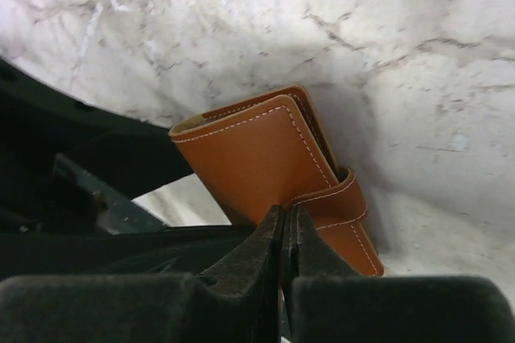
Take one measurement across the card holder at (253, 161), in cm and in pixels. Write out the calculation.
Real size: about 5.5 cm
Opposite edges: (239, 223), (338, 165)
Size in the image = sqrt((338 - 239)^2 + (223 - 165)^2) = 115 px
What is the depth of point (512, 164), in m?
0.13
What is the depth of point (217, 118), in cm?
16.8
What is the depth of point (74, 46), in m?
0.26
